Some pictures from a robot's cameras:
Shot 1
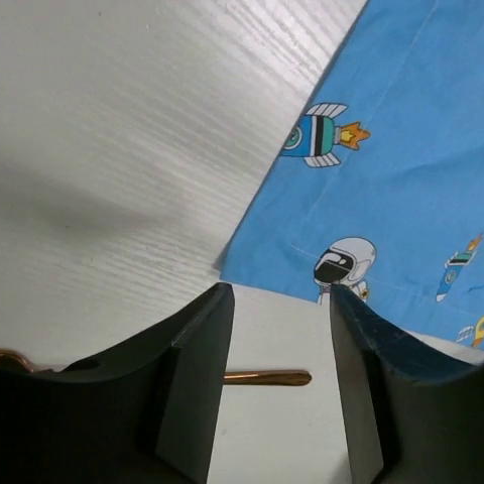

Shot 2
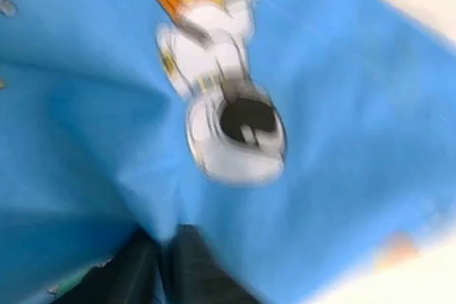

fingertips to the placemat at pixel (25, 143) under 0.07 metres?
yes

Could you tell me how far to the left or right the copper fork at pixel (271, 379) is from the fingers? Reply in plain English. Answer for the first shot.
I need to move sideways to line up with the copper fork at pixel (271, 379), and the move is 0.008 metres to the left.

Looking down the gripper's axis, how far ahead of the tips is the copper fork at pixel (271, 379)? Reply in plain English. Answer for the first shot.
Along the gripper's pointing direction, the copper fork at pixel (271, 379) lies ahead of the fingertips by 0.005 metres.

